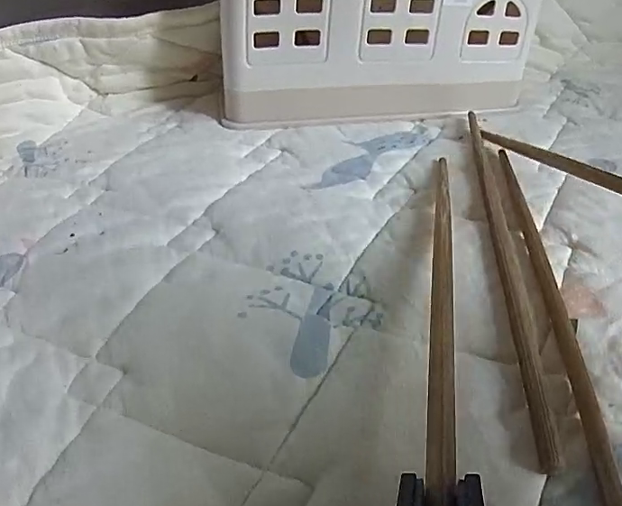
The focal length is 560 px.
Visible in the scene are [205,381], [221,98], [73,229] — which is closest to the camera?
[205,381]

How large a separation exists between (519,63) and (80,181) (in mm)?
267

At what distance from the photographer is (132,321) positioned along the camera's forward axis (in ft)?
0.64

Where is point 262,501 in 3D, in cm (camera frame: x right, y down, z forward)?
(-1.5, 6.6, 14.0)

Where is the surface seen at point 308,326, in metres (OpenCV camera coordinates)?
(-0.001, 0.025, 0.190)

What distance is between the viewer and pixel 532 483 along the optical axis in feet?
0.45

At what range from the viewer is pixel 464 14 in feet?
0.96

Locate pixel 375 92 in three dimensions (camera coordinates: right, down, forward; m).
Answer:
(0.034, -0.094, 0.314)

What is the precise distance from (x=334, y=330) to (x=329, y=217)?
2.67 inches

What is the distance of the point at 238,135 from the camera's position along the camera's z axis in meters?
0.31

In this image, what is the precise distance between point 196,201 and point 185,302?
6.8 cm

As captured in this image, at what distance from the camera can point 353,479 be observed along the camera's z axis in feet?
0.47

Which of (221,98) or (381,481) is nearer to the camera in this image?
(381,481)

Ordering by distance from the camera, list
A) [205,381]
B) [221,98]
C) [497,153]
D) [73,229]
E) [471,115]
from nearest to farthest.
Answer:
[205,381] < [73,229] < [497,153] < [471,115] < [221,98]

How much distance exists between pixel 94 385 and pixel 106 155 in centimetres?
16.5

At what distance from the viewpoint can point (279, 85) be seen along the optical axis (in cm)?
30.6

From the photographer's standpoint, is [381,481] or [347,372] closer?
[381,481]

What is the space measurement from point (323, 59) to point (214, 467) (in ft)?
0.74

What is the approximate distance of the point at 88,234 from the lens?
24.0cm

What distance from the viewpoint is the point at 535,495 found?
0.443 ft

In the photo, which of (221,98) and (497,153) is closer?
(497,153)

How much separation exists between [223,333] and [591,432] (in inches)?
4.96

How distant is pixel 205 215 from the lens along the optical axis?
247mm
